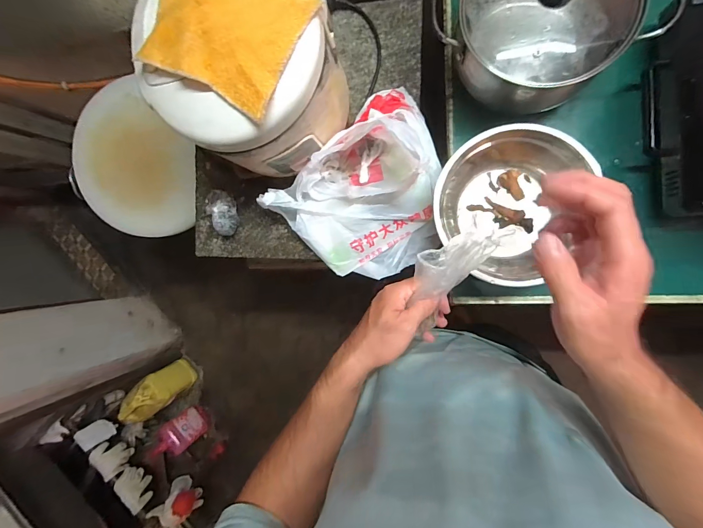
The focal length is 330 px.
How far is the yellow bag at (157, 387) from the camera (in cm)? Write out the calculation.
Edges: (118, 420), (192, 364)
True size: about 38.8 cm
Size in pixels = sqrt((192 - 118)^2 + (420 - 364)^2) = 93 px
Depth = focal length * true size / size in pixels = 330 * 38.8 / 93 = 137.7 cm
